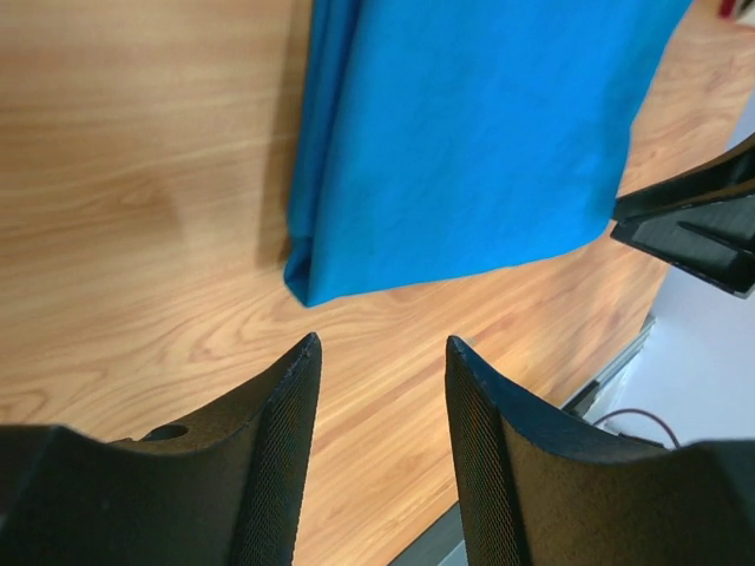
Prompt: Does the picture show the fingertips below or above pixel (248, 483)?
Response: above

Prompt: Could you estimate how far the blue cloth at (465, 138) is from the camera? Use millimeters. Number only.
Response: 207

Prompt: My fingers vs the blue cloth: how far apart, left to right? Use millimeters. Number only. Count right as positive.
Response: 37

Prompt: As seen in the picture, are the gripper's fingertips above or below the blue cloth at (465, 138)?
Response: below

